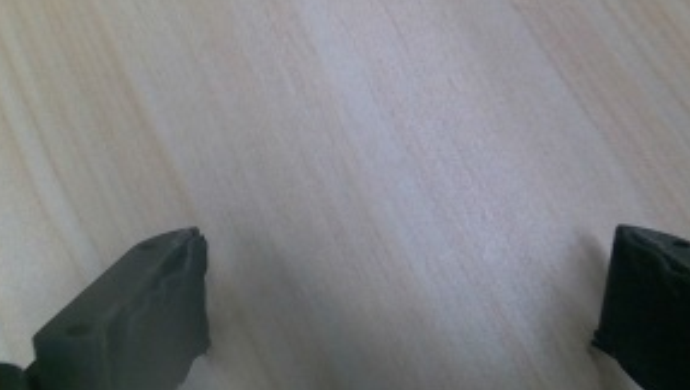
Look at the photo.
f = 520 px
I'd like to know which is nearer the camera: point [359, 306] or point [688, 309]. point [688, 309]
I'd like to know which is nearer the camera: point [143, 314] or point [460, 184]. point [143, 314]
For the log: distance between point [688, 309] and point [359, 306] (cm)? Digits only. 5.7
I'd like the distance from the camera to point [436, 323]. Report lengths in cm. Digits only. 10.3
